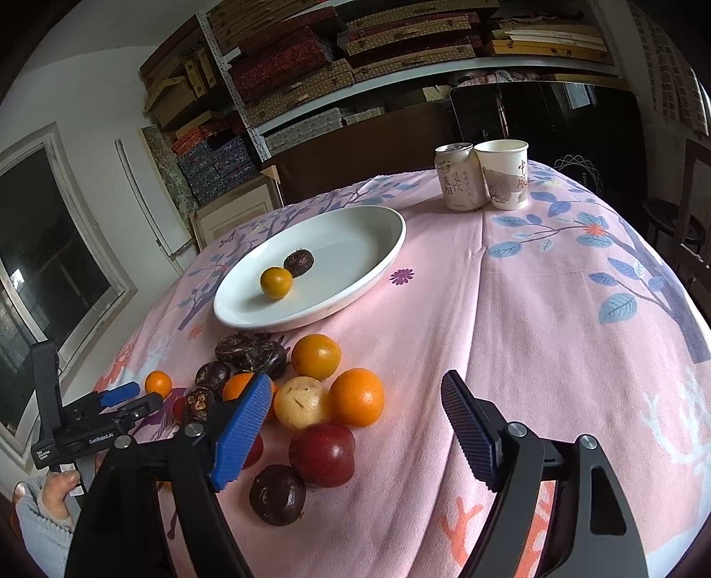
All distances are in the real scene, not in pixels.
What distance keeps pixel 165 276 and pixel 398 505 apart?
161.8 centimetres

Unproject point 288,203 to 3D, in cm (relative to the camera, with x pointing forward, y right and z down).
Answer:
(127.4, -34.2, -49.6)

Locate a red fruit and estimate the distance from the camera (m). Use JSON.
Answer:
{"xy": [321, 453], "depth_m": 0.128}

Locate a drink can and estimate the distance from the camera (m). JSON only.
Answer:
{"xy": [457, 182], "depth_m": 0.320}

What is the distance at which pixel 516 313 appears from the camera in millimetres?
185

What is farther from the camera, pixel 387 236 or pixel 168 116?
pixel 168 116

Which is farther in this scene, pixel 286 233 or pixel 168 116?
pixel 168 116

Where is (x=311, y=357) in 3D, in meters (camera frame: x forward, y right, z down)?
(0.195, -0.034, 0.039)

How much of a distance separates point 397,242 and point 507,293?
0.380 ft

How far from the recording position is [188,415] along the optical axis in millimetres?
193

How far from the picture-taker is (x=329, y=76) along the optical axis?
867 millimetres

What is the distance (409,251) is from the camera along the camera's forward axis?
31.0 cm

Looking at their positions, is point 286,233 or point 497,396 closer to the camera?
point 497,396

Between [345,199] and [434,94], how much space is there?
87.1cm

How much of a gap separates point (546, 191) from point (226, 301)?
46.5cm

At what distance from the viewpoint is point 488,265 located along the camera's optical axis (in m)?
0.240

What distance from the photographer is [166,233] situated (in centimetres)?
127.0

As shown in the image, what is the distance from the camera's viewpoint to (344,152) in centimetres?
108.1

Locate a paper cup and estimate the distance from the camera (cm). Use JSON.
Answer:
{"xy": [504, 177], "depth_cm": 27.4}

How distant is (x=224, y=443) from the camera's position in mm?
67
